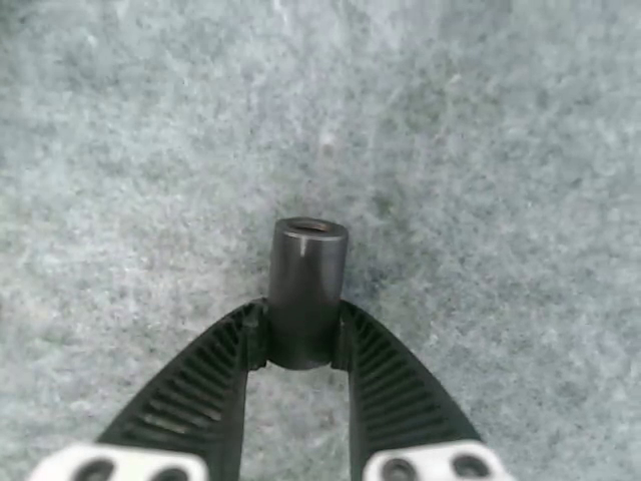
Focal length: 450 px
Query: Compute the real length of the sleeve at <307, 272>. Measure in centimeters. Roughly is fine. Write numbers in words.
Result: Four centimetres
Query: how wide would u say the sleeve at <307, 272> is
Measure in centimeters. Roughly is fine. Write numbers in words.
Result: Two centimetres
